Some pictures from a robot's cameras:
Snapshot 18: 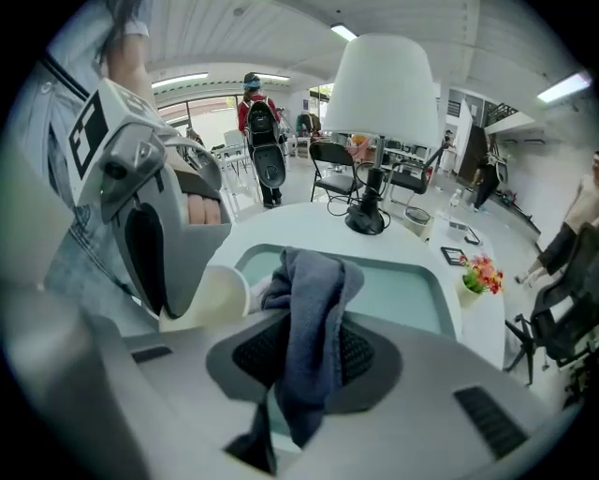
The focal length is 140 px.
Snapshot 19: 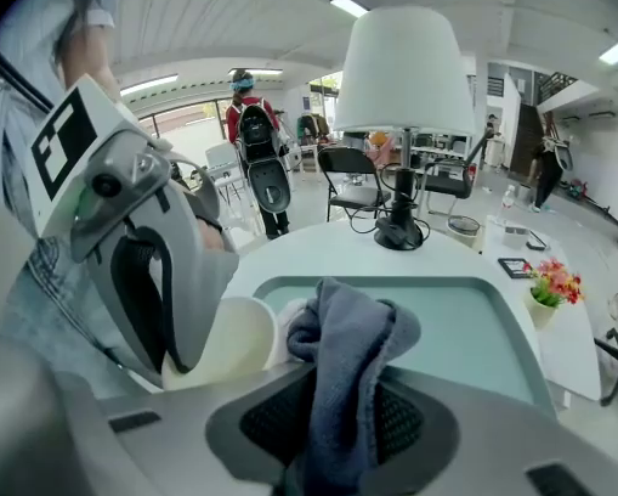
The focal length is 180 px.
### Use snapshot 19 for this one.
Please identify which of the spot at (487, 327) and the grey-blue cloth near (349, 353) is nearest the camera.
grey-blue cloth near (349, 353)

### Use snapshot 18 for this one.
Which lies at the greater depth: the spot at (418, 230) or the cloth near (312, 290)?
spot at (418, 230)

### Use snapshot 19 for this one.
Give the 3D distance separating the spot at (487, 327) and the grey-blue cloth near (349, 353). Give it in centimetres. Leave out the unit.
20.6

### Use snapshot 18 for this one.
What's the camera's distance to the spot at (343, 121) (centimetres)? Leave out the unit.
17.2

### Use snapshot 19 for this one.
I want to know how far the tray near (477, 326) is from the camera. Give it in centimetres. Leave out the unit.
15.0

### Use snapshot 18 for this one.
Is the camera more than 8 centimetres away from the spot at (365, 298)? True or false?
true

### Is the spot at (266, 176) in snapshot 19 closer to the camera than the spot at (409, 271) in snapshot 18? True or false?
false

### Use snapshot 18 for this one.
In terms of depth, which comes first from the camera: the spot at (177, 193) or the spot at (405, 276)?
spot at (177, 193)

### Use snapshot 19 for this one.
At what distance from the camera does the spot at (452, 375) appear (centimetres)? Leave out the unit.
11.8

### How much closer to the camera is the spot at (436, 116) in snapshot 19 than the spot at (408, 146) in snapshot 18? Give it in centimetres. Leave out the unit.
232.8

